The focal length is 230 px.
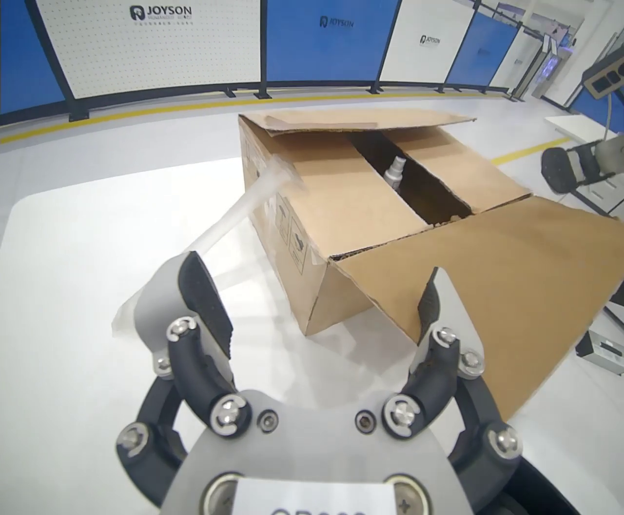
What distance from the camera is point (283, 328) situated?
0.299m

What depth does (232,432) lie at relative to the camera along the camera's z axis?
0.182 feet

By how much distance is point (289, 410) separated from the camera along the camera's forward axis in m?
0.061

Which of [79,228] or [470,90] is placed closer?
[79,228]

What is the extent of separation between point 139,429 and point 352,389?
0.816 ft

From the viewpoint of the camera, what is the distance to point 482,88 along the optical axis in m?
3.583

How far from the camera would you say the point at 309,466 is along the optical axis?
5.3 cm

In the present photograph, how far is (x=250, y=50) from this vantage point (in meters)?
1.870

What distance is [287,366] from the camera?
10.75 inches

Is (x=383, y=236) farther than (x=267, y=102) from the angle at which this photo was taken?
No

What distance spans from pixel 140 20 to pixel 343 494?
2453 millimetres

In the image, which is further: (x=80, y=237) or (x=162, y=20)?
(x=162, y=20)

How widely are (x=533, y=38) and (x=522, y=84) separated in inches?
31.14

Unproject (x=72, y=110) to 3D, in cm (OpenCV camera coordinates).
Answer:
(-178.7, -107.7, 153.8)

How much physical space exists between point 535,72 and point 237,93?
17.139ft

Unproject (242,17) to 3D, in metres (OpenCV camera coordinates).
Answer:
(-0.583, -1.860, 1.673)

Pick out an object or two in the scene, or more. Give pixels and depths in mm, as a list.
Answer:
- spray bottle (394, 171): 316 mm

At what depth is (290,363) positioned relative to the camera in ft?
0.906
